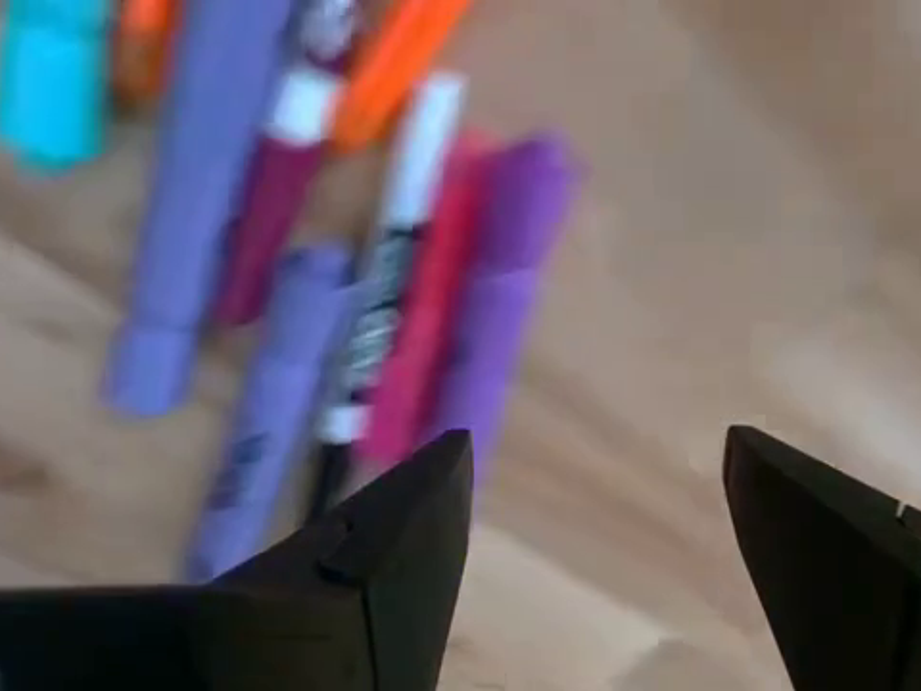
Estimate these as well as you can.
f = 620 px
Q: Which way would a fan aimed from the fat purple marker located at (532, 181) at the cap located at (148, 367) push the air, left or right as seen by the camera?
A: left
Q: A vertical line sweeps across the photo from right to left. Which does it reach last, the fat purple marker located at (532, 181) or the cap located at (148, 367)?
A: the cap
